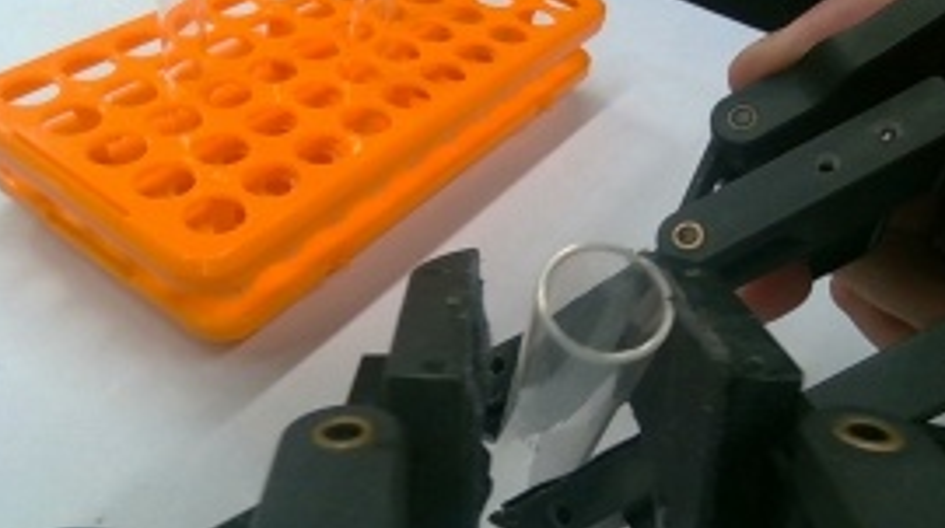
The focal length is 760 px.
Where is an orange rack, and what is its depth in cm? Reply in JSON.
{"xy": [218, 166], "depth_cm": 25.2}
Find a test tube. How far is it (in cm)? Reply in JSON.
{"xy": [183, 8], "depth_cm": 25.4}
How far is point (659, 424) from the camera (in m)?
0.091
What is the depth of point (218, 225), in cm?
23.5
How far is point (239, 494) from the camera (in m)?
0.219
